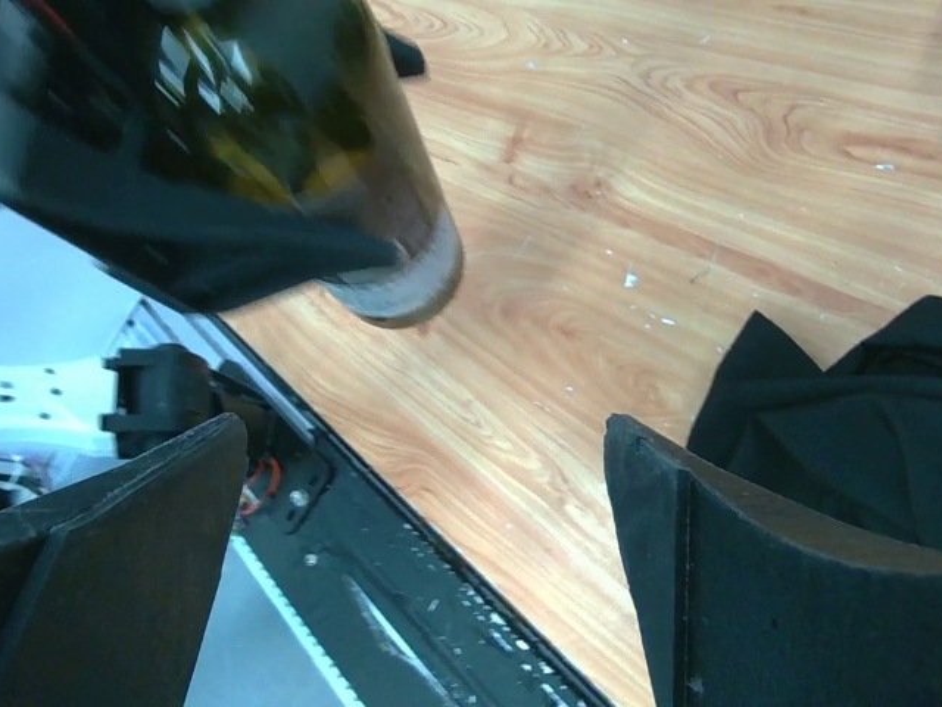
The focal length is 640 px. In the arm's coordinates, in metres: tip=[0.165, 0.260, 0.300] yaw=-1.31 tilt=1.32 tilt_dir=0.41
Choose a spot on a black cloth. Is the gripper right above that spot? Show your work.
Black cloth: pixel (916, 441)
Going straight down, the gripper lands at: (691, 547)
Gap right in the image ≈ 0.113 m
Gap up in the image ≈ 0.028 m
Image right, in the arm's axes = (cos(yaw), sin(yaw)) = (cos(-1.31), sin(-1.31)) = (0.258, -0.966)
Image up, in the arm's axes = (-sin(yaw), cos(yaw)) = (0.966, 0.258)
Move = gap right × image right + gap up × image up = 0.113 × (0.258, -0.966) + 0.028 × (0.966, 0.258) = (0.056, -0.102) m
New position = tip + move = (0.165, 0.260) + (0.056, -0.102) = (0.221, 0.158) m
Distance to move = √(0.056² + (-0.102)²) = 0.116 m
Lined up (within 0.02 m)? 0.116 ≥ 0.02, so no
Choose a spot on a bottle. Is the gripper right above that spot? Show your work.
Bottle: pixel (283, 111)
Going straight down, the gripper lands at: (691, 547)
Gap right in the image ≈ -0.028 m
Gap up in the image ≈ 0.088 m
Image right, in the arm's axes = (cos(yaw), sin(yaw)) = (cos(-1.31), sin(-1.31)) = (0.258, -0.966)
Image up, in the arm's axes = (-sin(yaw), cos(yaw)) = (0.966, 0.258)
Move = gap right × image right + gap up × image up = -0.028 × (0.258, -0.966) + 0.088 × (0.966, 0.258) = (0.078, 0.050) m
New position = tip + move = (0.165, 0.260) + (0.078, 0.050) = (0.243, 0.310) m
Distance to move = √(0.078² + 0.050²) = 0.093 m
Lined up (within 0.02 m)? 0.093 ≥ 0.02, so no
